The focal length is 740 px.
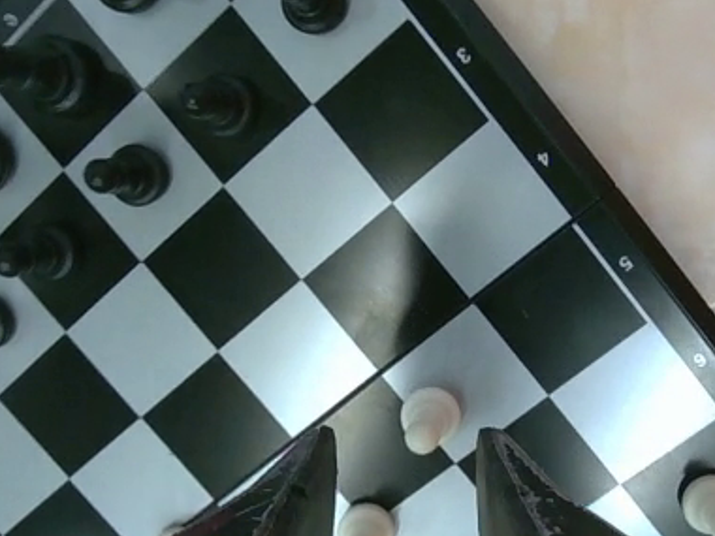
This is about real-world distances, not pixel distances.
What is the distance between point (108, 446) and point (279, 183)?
0.092 meters

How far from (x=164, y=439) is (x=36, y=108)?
0.094 metres

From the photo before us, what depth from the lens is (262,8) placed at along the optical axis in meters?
0.191

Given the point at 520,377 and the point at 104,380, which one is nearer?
the point at 520,377

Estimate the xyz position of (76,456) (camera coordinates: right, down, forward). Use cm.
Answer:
(-8.2, 5.5, 21.8)

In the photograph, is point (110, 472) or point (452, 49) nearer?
point (452, 49)

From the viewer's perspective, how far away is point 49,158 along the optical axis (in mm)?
207

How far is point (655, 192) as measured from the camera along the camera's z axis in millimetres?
192

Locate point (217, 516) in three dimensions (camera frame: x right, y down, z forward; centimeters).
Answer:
(-1.8, 3.3, 9.6)

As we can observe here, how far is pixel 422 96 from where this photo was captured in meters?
0.186

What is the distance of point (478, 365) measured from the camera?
0.627 ft

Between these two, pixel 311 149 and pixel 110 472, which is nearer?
pixel 311 149

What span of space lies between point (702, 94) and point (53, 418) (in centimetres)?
20.0

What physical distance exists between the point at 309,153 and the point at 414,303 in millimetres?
47

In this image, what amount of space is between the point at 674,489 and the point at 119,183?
16.1 centimetres

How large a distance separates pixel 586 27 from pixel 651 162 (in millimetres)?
39

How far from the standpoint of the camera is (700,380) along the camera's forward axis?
18.0 centimetres

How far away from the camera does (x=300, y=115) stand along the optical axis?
0.631 feet

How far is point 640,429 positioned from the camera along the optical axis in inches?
7.26

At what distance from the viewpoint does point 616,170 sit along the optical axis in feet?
0.635

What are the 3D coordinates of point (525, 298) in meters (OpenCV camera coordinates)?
(0.043, 0.008, 0.187)
